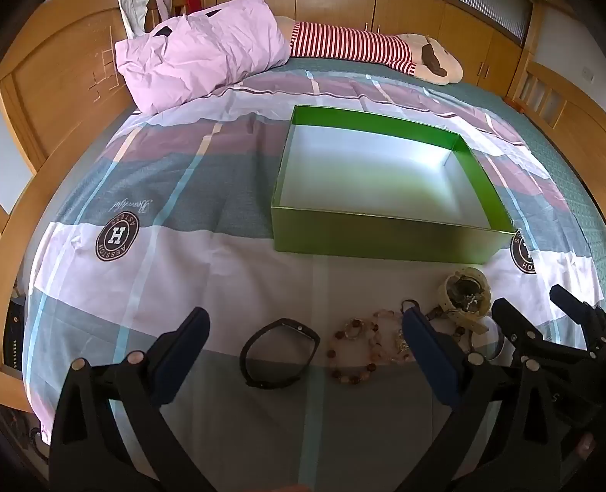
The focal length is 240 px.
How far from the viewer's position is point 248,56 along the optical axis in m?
0.50

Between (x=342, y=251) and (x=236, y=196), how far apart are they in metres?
0.15

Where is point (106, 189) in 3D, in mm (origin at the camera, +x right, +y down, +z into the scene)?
(-346, -97, 299)

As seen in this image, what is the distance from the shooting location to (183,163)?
1.082 feet

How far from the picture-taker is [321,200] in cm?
29.3

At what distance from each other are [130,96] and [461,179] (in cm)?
82.3

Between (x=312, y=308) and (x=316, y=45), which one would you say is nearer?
(x=312, y=308)

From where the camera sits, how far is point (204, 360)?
18.6 centimetres

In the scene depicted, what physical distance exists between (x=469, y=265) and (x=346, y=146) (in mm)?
255

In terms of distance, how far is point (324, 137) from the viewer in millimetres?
339

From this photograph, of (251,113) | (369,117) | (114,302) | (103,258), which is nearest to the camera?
(114,302)

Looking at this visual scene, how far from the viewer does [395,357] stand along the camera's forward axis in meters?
0.19

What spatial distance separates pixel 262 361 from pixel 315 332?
2.15 inches

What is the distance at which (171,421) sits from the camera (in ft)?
0.49

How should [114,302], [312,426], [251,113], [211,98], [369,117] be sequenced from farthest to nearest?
[211,98]
[251,113]
[369,117]
[114,302]
[312,426]

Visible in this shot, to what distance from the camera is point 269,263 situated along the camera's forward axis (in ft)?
0.80

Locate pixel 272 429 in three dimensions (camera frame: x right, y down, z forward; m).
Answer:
(-0.027, 0.158, 0.157)

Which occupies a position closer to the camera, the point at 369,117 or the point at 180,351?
the point at 180,351

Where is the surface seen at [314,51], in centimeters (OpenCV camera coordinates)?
(4.6, -77.3, 70.4)

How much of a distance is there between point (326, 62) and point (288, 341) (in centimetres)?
92.6

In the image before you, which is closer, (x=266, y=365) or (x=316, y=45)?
(x=266, y=365)

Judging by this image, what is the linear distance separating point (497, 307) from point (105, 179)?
568 millimetres

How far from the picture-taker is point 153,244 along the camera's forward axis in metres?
0.25
